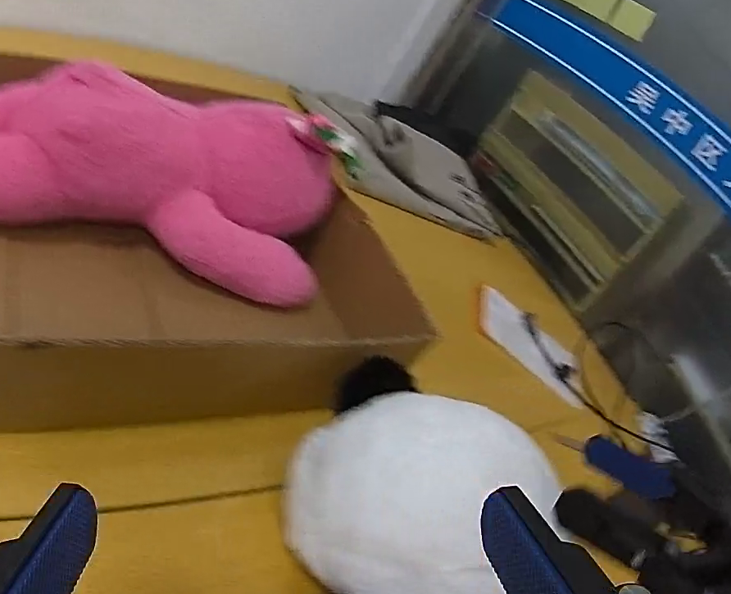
* **closer to camera (the pink plush seen at x=133, y=175 vs point x=48, y=571):** point x=48, y=571
* **distance from camera to the white panda plush seen at x=411, y=536 (inches):** 8.0
* **the cardboard box seen at x=67, y=355 distance from lens (inches):** 7.2
* **point x=406, y=91 distance from viewpoint (inches):** 43.1
* **lens-to-point x=300, y=120 distance (inches):** 15.2
